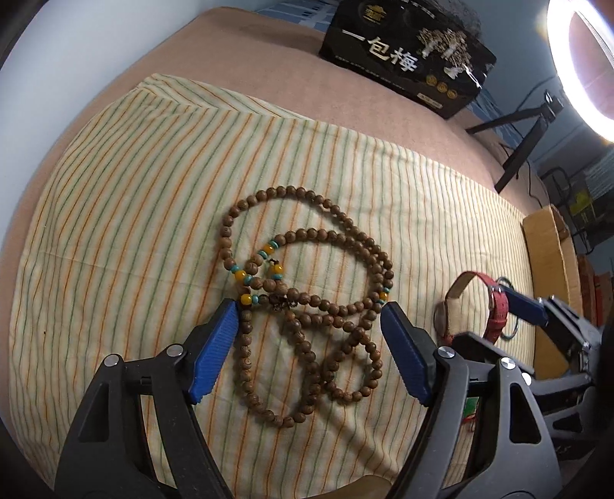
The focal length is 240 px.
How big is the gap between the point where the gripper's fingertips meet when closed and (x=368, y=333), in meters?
0.043

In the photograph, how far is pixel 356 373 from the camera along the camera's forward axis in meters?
0.122

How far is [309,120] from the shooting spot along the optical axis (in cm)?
17.9

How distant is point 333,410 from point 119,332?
0.416 feet

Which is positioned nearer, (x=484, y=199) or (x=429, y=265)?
(x=429, y=265)

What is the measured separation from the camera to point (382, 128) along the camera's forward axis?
21.6 cm

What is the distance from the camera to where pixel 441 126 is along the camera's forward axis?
0.911 ft

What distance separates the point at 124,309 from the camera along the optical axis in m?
0.096

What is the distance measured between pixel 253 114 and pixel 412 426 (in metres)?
0.263

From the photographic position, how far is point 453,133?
0.286 m

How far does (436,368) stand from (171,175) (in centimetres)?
16.9

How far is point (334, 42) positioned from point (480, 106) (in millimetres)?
597

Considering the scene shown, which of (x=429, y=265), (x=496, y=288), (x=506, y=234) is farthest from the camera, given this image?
(x=506, y=234)

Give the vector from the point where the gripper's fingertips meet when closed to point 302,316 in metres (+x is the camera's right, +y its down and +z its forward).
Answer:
(-0.003, 0.005, -0.007)

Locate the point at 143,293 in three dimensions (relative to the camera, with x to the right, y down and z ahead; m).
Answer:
(-0.088, 0.028, 0.103)

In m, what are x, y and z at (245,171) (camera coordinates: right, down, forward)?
(-0.040, -0.046, 0.146)

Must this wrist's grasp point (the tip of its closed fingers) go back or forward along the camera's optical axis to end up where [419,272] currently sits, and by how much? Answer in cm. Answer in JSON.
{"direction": "forward", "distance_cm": 3.0}

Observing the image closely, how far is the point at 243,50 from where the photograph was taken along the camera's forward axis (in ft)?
0.689

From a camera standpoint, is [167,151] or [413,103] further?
[413,103]

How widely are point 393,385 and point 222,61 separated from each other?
0.333 m

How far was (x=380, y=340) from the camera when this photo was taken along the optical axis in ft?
0.439

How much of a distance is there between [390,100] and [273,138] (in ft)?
0.632

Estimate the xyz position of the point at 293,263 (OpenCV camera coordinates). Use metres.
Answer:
(-0.008, 0.012, 0.134)

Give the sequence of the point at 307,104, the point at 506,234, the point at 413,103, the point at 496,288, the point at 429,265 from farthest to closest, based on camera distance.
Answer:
the point at 413,103, the point at 506,234, the point at 307,104, the point at 429,265, the point at 496,288

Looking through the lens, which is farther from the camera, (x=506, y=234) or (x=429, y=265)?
(x=506, y=234)

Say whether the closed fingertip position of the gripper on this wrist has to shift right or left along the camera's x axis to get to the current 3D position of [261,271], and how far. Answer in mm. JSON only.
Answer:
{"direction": "left", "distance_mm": 25}

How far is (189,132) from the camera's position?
0.143 meters
